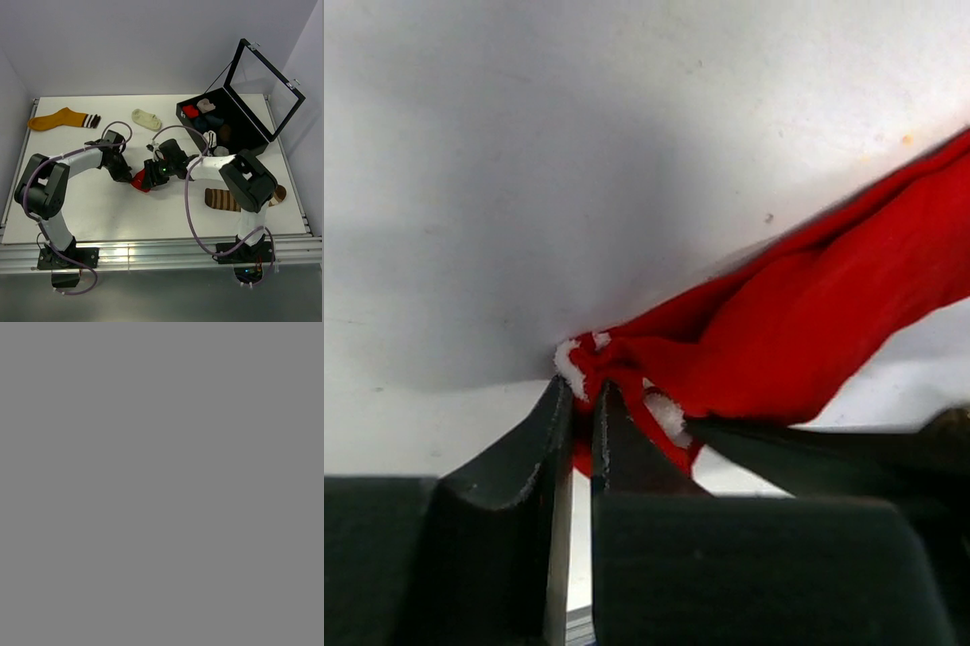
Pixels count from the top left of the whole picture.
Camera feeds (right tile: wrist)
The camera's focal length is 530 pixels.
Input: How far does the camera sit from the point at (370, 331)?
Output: Maybe 4.5 inches.
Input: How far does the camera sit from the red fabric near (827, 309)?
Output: Maybe 6.8 inches.
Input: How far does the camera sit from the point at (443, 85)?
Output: Maybe 3.4 inches.
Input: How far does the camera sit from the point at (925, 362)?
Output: Maybe 10.9 inches.
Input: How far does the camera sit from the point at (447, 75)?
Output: Maybe 3.4 inches.
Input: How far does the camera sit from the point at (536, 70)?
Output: Maybe 3.6 inches.
